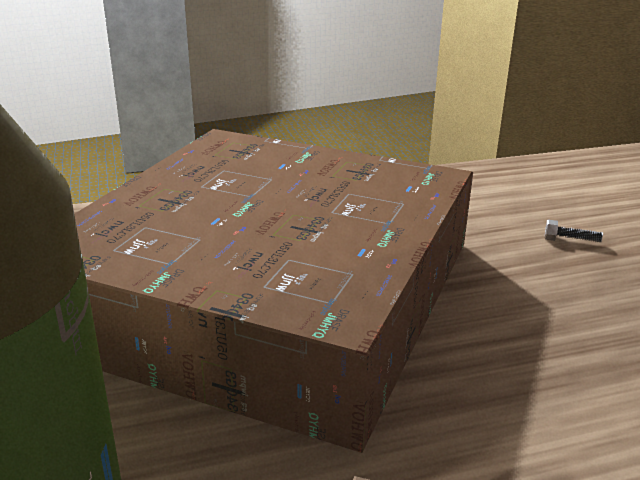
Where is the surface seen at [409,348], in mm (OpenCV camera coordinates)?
(36, 43, 279)

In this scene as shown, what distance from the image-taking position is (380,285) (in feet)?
0.825

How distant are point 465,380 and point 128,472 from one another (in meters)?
0.128

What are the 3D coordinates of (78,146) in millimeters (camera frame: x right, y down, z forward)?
(-775, -300, 2241)

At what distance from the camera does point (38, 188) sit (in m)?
0.135

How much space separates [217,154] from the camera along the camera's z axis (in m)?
0.359

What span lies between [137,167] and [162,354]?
6.169 feet

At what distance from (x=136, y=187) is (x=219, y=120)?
220.9 cm

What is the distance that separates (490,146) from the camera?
1.402 m

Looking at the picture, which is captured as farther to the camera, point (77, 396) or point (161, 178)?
point (161, 178)

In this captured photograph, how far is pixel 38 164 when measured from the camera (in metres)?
0.139

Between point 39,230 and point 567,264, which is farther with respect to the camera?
point 567,264

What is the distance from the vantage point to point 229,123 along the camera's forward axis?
2451mm

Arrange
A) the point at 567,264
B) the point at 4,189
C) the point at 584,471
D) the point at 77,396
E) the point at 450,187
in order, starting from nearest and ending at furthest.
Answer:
1. the point at 4,189
2. the point at 77,396
3. the point at 584,471
4. the point at 450,187
5. the point at 567,264

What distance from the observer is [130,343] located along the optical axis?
25.8 cm

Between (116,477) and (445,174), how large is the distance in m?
0.218

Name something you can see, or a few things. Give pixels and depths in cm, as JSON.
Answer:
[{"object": "bolt", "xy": [570, 232], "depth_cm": 36.8}]

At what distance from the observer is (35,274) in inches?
5.20
